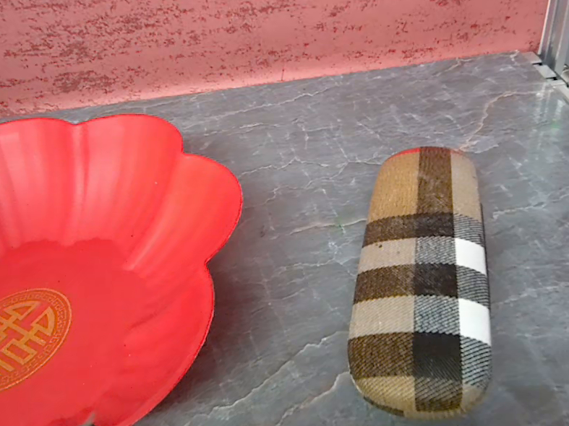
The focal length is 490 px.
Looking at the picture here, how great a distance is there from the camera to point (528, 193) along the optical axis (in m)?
0.303

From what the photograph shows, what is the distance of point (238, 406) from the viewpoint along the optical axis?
9.10 inches

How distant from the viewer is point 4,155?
0.337 metres

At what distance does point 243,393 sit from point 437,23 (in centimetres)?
36.6

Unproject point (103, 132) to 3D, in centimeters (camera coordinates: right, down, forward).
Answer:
(-11.7, -5.1, 33.2)

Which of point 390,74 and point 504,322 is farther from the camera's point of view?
point 390,74

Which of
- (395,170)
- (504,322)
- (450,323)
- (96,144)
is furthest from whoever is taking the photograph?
(96,144)

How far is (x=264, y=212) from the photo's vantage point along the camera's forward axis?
0.329 meters

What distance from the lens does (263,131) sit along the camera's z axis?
394mm

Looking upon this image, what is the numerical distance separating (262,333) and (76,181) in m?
0.166

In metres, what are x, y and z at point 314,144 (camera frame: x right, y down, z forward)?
(0.024, -0.050, 0.375)

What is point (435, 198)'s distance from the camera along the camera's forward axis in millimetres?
257

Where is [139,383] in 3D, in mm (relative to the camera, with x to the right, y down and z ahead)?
(-64, 71, 234)

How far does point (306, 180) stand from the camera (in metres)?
0.348

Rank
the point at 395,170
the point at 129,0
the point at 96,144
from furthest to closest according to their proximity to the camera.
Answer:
the point at 129,0 → the point at 96,144 → the point at 395,170

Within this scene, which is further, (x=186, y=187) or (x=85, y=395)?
(x=186, y=187)

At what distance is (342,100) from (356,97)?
0.49 inches

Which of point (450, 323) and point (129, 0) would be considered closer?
point (450, 323)

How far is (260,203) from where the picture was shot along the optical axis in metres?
0.336

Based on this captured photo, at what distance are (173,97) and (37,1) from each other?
13.0 centimetres

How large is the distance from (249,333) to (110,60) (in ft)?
1.013

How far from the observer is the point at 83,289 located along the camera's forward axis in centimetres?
30.3

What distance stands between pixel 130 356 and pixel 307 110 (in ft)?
0.768
